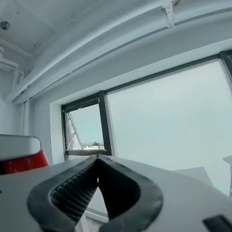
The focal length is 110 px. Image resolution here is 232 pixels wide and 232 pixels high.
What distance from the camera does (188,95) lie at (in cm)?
118.8

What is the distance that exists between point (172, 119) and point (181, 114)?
0.115m

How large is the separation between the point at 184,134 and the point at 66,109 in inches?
70.62

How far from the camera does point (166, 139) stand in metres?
1.283

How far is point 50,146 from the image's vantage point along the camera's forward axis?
1.591 meters

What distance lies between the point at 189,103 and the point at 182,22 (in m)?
0.856

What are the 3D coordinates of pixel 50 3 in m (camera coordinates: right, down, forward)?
(-1.010, -1.832, 1.053)

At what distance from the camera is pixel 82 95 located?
5.138ft

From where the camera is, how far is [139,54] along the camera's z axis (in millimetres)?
1064

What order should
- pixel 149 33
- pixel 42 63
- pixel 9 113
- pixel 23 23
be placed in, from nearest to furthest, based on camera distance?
1. pixel 149 33
2. pixel 42 63
3. pixel 23 23
4. pixel 9 113

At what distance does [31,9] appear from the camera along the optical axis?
99.7cm

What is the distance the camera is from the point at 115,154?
4.870 feet

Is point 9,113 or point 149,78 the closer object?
point 149,78

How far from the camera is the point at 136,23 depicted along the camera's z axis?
752mm

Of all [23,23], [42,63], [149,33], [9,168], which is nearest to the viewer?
[9,168]

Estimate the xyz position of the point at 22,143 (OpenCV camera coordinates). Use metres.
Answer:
(-0.100, 0.034, 0.094)

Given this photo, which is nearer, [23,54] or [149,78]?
[149,78]

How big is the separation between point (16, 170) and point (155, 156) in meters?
1.437

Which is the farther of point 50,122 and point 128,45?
point 50,122

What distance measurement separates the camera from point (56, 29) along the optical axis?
1.571m

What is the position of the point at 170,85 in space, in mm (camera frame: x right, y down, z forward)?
(673, -346, 1265)

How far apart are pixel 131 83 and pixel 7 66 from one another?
2.472m

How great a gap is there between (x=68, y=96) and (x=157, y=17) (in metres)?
1.449
